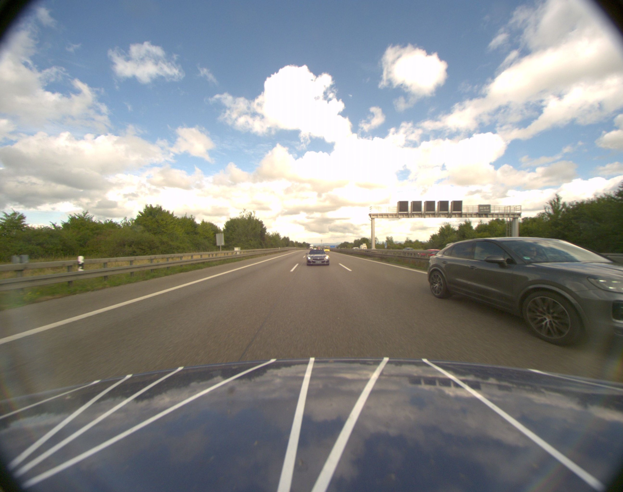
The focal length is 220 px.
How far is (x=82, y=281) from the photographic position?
26.3 ft

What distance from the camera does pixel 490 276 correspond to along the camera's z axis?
17.0ft

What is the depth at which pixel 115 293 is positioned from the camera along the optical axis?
8191mm

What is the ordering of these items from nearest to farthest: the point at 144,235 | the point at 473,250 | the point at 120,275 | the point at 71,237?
the point at 473,250, the point at 120,275, the point at 144,235, the point at 71,237

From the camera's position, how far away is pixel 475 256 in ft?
22.6

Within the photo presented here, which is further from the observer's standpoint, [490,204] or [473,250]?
[490,204]

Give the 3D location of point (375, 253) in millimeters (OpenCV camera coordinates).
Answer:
(7569, 657, 26598)

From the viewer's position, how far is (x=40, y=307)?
6.48 m

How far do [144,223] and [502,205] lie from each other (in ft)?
156

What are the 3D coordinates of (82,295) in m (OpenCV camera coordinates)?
(-8.22, 1.69, 7.80)

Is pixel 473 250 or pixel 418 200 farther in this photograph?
pixel 418 200

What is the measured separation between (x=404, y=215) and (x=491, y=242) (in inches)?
947

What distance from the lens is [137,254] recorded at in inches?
890

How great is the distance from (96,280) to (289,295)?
7724mm

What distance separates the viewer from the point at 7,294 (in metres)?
6.08

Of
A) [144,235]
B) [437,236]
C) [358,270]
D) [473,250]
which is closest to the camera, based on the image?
[473,250]

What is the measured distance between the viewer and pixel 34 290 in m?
6.64

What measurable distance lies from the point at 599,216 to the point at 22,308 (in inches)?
1798

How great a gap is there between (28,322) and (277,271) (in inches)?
420

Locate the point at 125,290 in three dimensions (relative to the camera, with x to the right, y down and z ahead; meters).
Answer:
(-7.60, 1.69, 8.90)

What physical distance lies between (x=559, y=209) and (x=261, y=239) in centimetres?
5099

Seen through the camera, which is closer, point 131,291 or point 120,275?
point 131,291

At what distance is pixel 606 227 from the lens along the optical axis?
23.7 m
